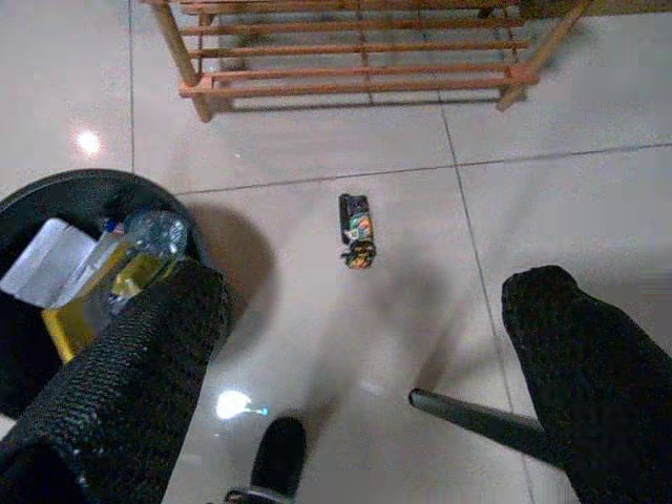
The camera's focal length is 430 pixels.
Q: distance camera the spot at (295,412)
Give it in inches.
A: 25.6
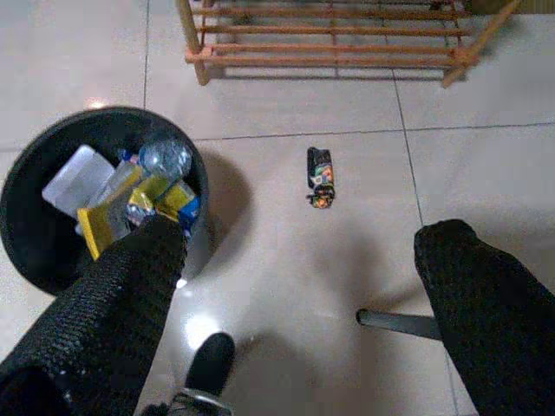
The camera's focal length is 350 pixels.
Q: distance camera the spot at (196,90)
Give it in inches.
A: 30.8
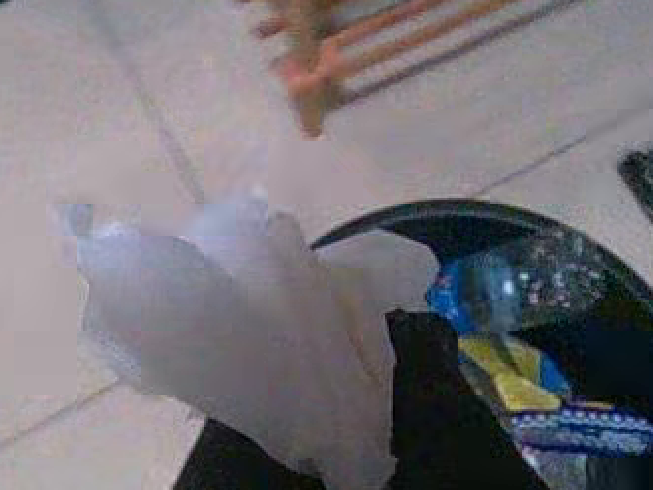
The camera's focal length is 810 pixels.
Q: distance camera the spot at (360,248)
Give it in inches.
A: 3.6
